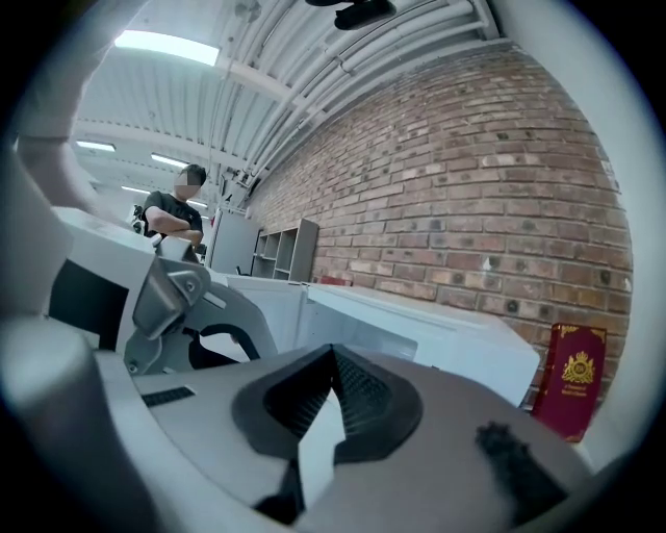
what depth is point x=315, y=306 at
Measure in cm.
41.2 centimetres
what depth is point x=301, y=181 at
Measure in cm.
127.6 centimetres
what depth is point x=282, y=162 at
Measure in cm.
187.0 centimetres
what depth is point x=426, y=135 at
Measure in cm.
50.4 centimetres
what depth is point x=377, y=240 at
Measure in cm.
63.4 centimetres
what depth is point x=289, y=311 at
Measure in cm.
35.6 centimetres
